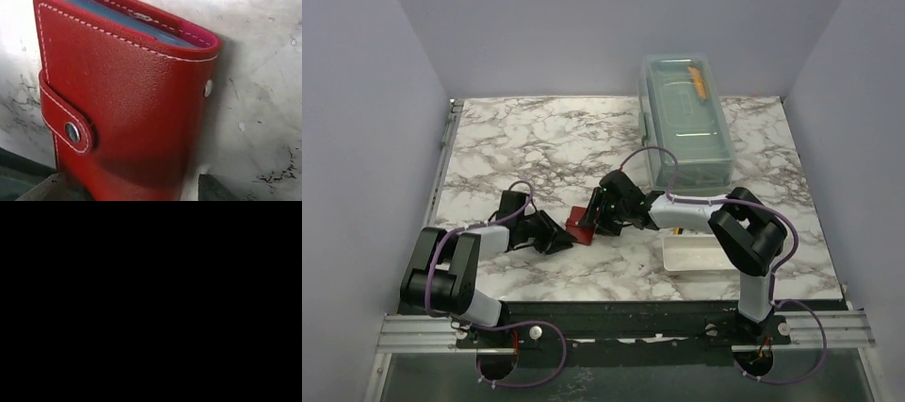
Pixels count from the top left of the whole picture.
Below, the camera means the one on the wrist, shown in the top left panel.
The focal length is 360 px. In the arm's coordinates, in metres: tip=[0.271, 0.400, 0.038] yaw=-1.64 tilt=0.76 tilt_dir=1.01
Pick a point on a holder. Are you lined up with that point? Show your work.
Holder: at (125, 89)
Spot straight below the gripper: (133, 181)
Offset right in the image ≈ 0.002 m
Offset up in the image ≈ 0.043 m
Image right, in the arm's axes = (cos(yaw), sin(yaw)) = (cos(-1.64), sin(-1.64)) = (-0.069, -0.998)
Image up, in the arm's axes = (-sin(yaw), cos(yaw)) = (0.998, -0.069)
Move = offset right × image right + offset up × image up = 0.002 × (-0.069, -0.998) + 0.043 × (0.998, -0.069) = (0.043, -0.005) m
New position = tip + move = (0.271, 0.400) + (0.043, -0.005) = (0.314, 0.395) m
Length of the move = √(0.043² + (-0.005)²) = 0.043 m
Lined up (within 0.02 m)? 0.043 ≥ 0.02, so no
